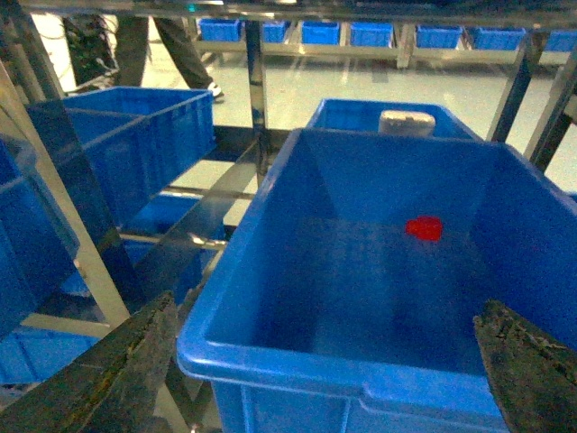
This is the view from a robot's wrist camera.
### Let me know the depth of the spot at (222, 320). Answer in millimeters. Return JSON.
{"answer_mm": 260}

### How far back from the lens is the red block @ (424, 227) (millimeters)? Return JSON.
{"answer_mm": 636}

### Please determine whether the spot at (378, 110) is closer to the camera than the spot at (151, 292). Return JSON.
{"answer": false}

### When you look at this picture and think about how far things are from the camera, which would you say is nearer, the spot at (288, 372) or the spot at (214, 319)? Return JSON.
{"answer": "spot at (288, 372)"}

### Check: the spot at (479, 230) nearer than 300 mm to camera? Return JSON.
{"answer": false}

### Estimate the real-world distance between the spot at (151, 292) and the red block @ (424, 227). Answer in millimeters. Return JSON.
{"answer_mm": 458}

